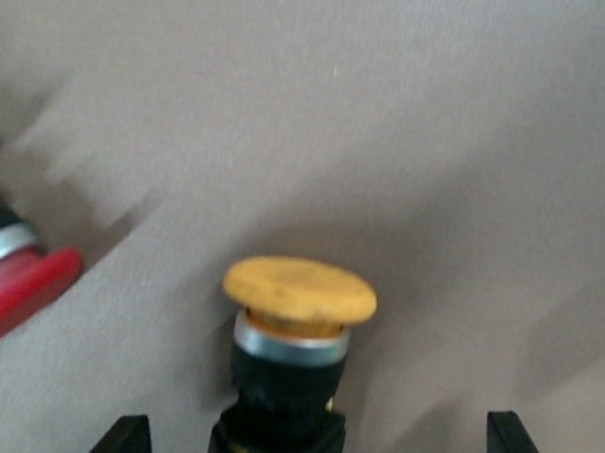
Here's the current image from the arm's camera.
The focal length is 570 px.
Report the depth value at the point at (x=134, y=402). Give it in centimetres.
around 17.6 centimetres

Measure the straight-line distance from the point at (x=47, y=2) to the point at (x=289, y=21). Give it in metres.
around 0.064 metres

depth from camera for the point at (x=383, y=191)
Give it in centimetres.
around 15.7 centimetres

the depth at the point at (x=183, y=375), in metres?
around 0.173 metres

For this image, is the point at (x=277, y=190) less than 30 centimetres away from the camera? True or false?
true

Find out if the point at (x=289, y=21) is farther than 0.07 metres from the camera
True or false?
true

